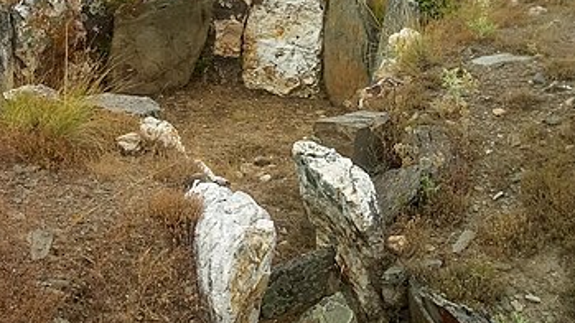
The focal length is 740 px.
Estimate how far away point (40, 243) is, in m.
4.199
